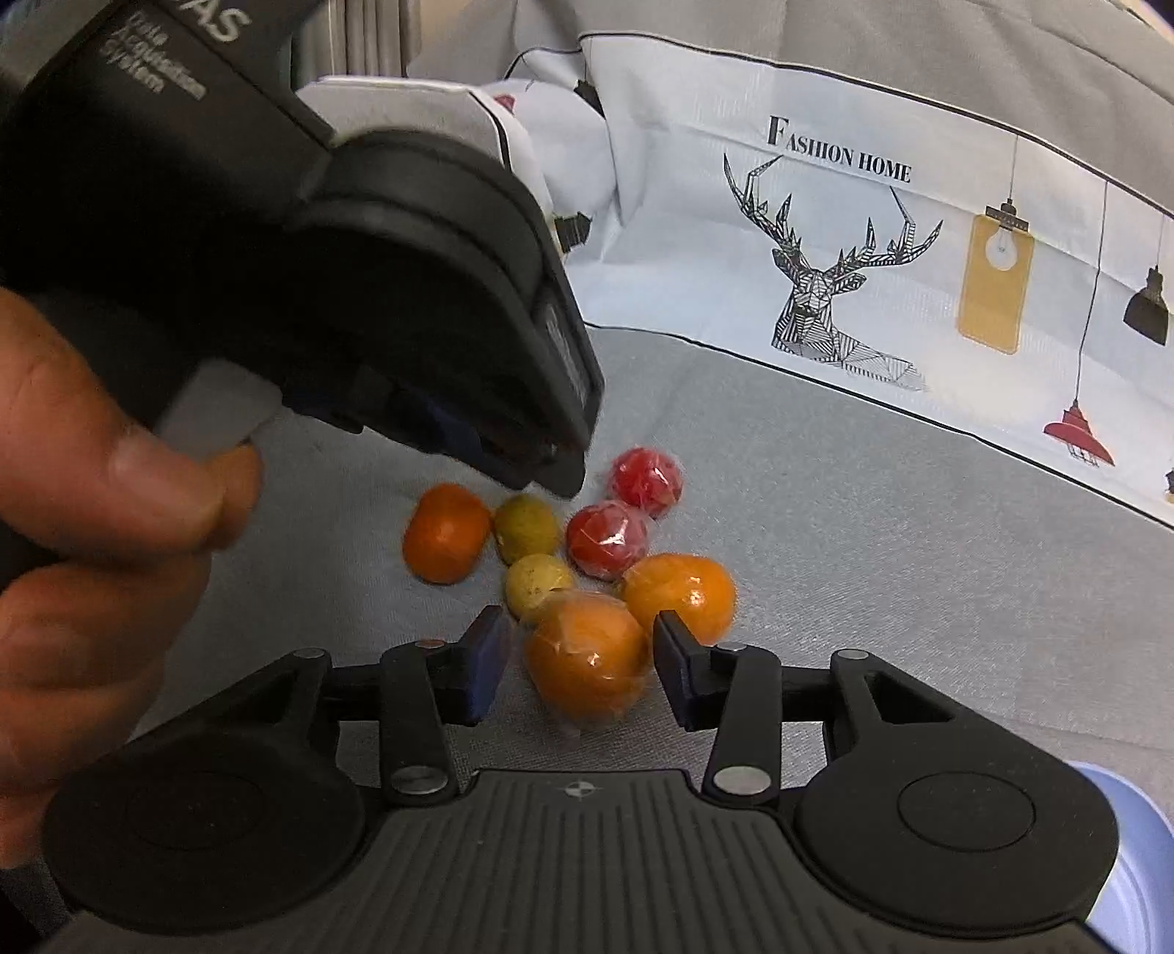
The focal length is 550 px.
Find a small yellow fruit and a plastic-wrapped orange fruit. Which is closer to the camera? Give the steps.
Small yellow fruit: pixel (527, 528), depth ~ 20.8 cm
Plastic-wrapped orange fruit: pixel (687, 584), depth ~ 18.4 cm
Compare the depths: 18.4 < 20.8
Closer to the camera: plastic-wrapped orange fruit
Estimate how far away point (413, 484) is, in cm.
25.4
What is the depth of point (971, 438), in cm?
30.1
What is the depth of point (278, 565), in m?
0.212
